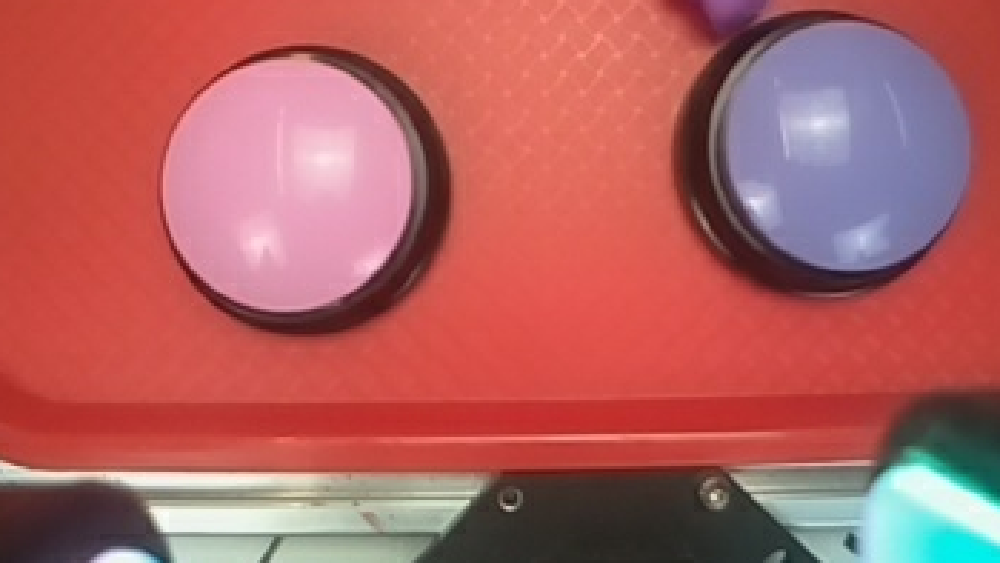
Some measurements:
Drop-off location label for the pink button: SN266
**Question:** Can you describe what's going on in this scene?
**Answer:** Two round, glossy domes with black bases, one pink and one bluish-purple, sit on a textured red tray. A bit of something purple peeks in at the top, and below the tray are a metal rail and a black plate with screws. Dark shapes, one with a glowing teal area, show at the bottom corners.

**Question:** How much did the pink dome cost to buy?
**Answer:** The photo doesn't show a price, so I can't tell.

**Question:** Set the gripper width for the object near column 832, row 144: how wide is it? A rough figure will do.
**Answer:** 7 cm

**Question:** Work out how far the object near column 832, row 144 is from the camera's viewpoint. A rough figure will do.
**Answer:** 26 cm

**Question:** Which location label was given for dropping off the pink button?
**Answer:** SN266

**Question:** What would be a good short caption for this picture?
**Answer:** Two domed buttons on a red tray

